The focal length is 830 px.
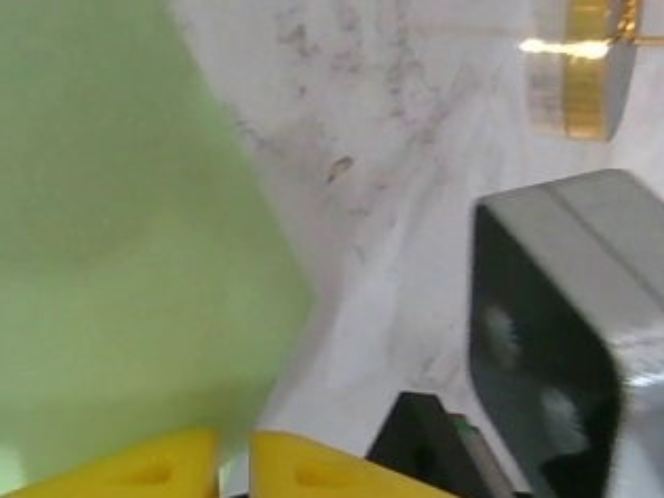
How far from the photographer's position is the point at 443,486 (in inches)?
6.12

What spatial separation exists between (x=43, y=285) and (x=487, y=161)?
29.4cm

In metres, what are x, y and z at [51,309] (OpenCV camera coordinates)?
(-0.029, 0.006, 0.084)

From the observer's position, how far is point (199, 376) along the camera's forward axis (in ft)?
0.30

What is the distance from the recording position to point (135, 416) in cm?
8.9

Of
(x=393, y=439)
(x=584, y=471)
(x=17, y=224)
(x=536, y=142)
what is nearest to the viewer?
(x=17, y=224)

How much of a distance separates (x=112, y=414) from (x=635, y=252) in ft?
0.23

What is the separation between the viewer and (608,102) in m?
0.50

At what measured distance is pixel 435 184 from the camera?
0.30 m

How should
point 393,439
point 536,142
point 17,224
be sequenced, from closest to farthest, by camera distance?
point 17,224 → point 393,439 → point 536,142

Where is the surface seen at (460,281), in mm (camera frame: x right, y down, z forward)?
(52, 13, 352)

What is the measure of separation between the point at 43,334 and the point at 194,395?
18 mm

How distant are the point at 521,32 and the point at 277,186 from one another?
223mm

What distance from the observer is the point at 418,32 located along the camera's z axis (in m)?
0.26

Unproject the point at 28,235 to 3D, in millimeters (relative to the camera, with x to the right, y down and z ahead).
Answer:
(-31, -1, 82)

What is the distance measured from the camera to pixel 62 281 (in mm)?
84

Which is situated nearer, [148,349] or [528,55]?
[148,349]

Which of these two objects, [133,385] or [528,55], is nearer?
[133,385]

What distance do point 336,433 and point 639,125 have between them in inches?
18.39

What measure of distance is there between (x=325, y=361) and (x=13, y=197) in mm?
162

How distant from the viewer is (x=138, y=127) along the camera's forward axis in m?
0.09

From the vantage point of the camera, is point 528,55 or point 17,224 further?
point 528,55

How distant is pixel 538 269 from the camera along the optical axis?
0.380ft
